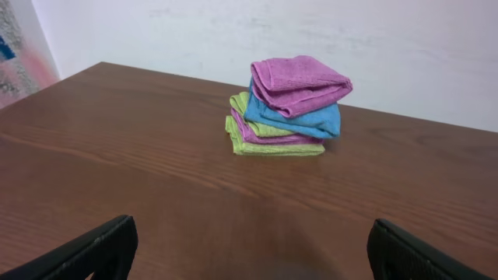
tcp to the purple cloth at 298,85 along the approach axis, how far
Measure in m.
0.307
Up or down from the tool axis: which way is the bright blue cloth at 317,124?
down
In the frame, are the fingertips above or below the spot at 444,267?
above
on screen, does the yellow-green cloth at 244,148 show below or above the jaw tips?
above
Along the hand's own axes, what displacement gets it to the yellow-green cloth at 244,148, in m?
0.011 left, 0.124 down, 0.300 forward
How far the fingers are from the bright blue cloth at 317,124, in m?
0.322
